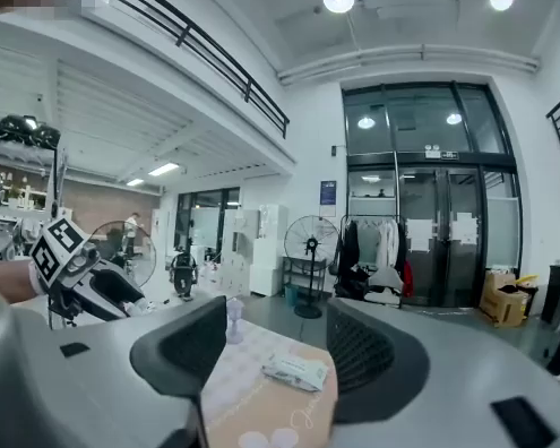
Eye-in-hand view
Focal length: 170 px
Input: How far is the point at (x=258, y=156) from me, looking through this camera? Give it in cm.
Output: 266.5 centimetres
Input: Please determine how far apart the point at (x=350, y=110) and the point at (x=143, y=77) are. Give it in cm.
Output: 387.5 centimetres
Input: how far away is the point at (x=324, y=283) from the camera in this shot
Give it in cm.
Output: 306.8 centimetres
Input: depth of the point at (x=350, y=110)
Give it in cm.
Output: 328.6 centimetres
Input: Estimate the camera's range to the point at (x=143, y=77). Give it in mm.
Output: 930 millimetres
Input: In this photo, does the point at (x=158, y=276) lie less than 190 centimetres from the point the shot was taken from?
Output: No
